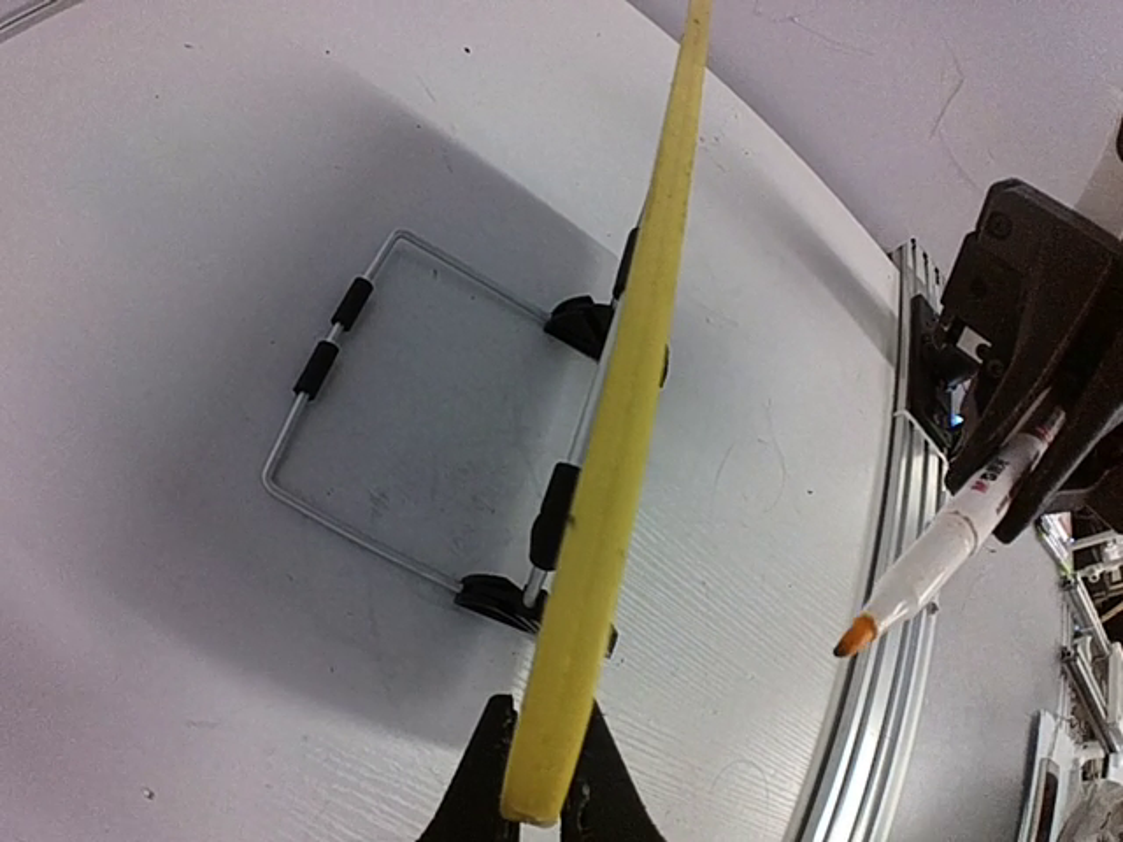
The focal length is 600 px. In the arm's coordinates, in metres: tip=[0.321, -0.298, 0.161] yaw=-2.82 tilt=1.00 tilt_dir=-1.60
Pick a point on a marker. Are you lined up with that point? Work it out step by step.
Marker: at (972, 513)
Spot straight below the gripper: (366, 689)
Offset right in the image ≈ 0.056 m
Offset up in the image ≈ 0.027 m
Image right, in the arm's axes = (cos(yaw), sin(yaw)) = (cos(-2.82), sin(-2.82)) = (-0.949, -0.316)
Image up, in the arm's axes = (-sin(yaw), cos(yaw)) = (0.316, -0.949)
Move = offset right × image right + offset up × image up = 0.056 × (-0.949, -0.316) + 0.027 × (0.316, -0.949) = (-0.045, -0.043) m
New position = tip + move = (0.321, -0.298) + (-0.045, -0.043) = (0.276, -0.341) m
Distance to move = √((-0.045)² + (-0.043)²) = 0.062 m
Lined up (within 0.02 m)? 0.062 ≥ 0.02, so no
